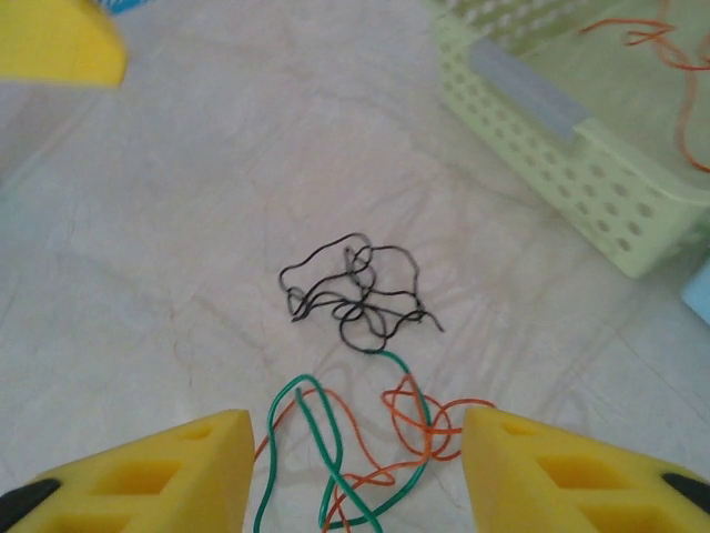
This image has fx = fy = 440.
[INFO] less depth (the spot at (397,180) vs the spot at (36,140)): The spot at (397,180).
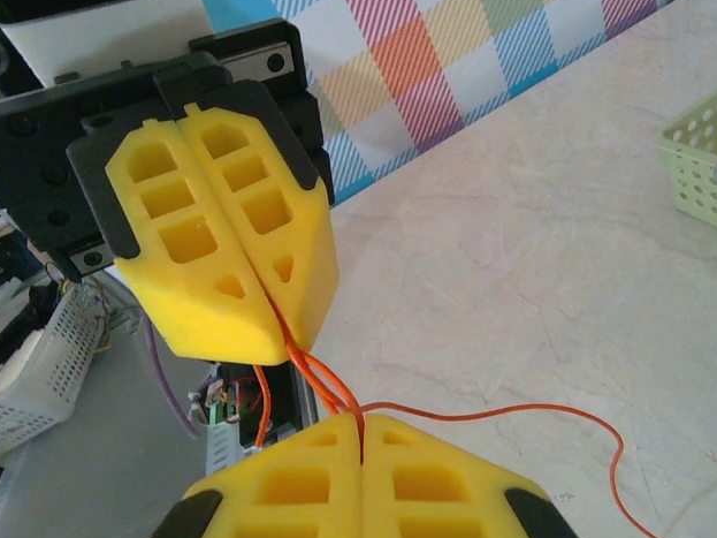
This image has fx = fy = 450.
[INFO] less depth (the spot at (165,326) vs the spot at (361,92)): The spot at (165,326).
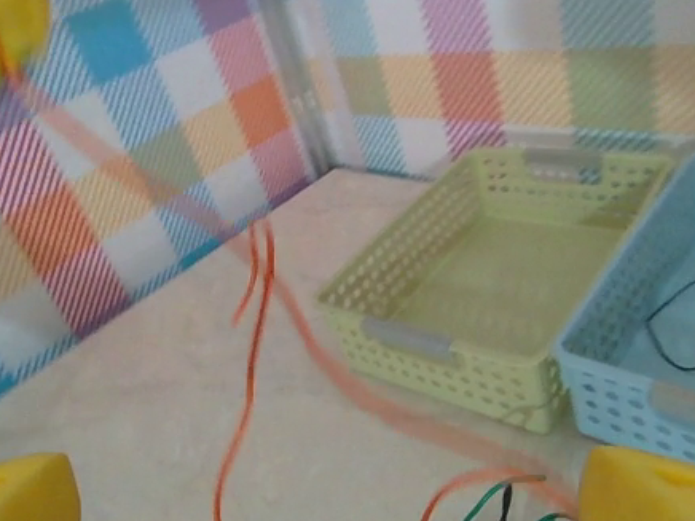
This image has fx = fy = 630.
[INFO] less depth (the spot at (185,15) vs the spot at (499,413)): The spot at (499,413).
